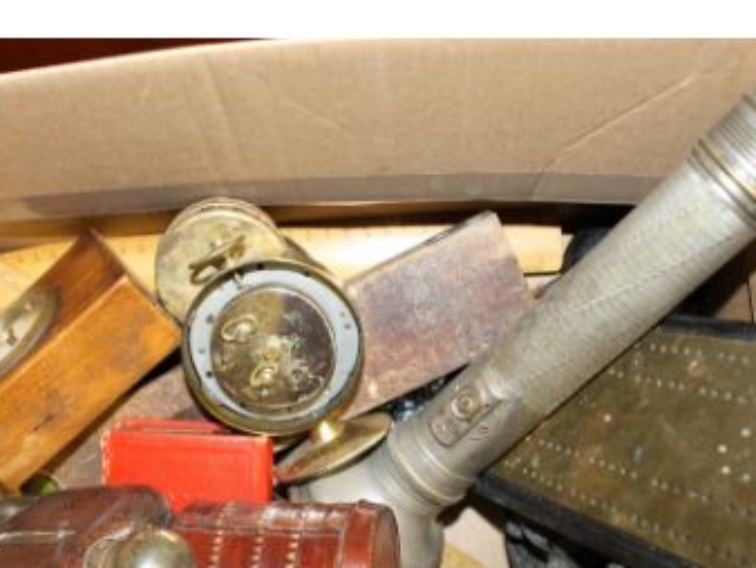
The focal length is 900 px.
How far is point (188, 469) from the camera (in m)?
0.396
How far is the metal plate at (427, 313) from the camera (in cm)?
40.3
